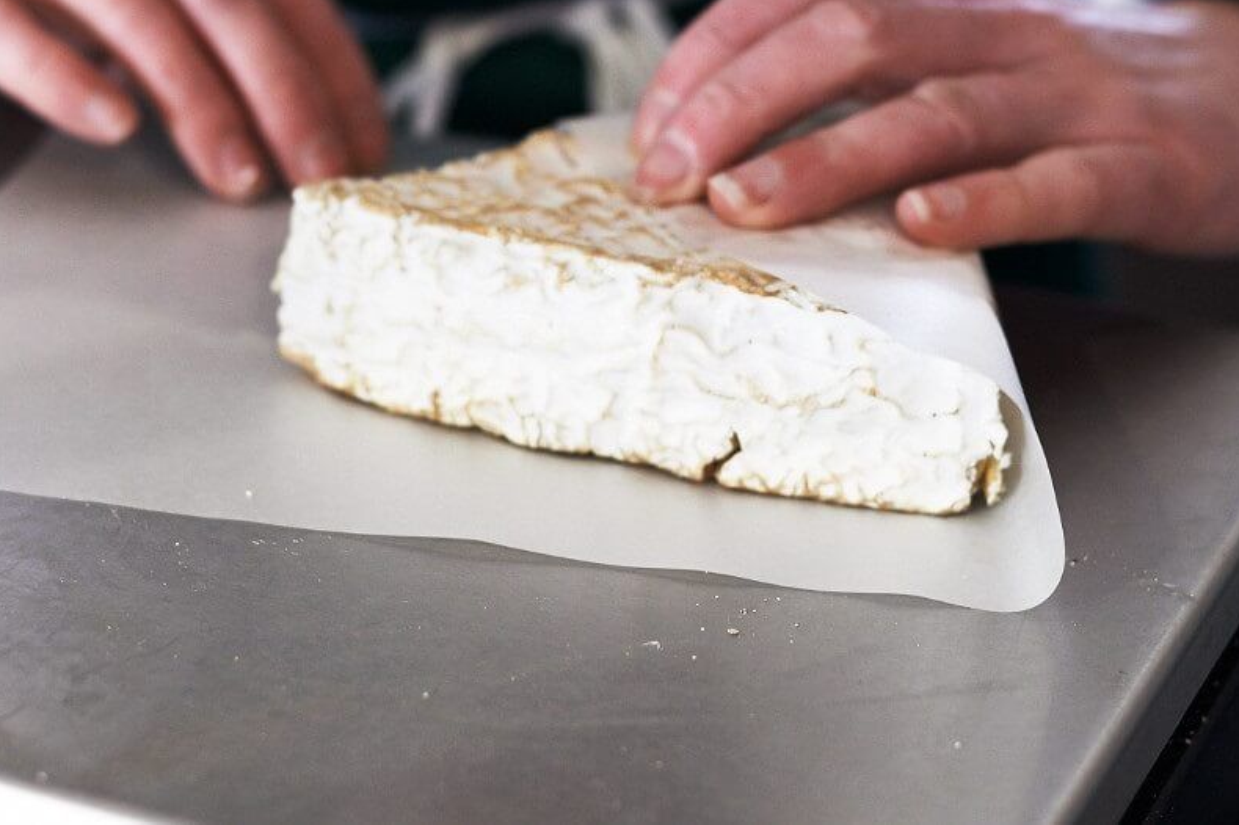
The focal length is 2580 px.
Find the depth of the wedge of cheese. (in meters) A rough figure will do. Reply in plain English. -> 0.53 m.
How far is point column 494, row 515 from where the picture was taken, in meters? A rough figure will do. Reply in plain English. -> Looks like 0.52 m.
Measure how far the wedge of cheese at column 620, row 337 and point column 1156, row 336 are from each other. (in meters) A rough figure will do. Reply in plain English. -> Looks like 0.14 m.
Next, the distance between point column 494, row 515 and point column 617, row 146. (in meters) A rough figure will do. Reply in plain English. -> I get 0.10 m.
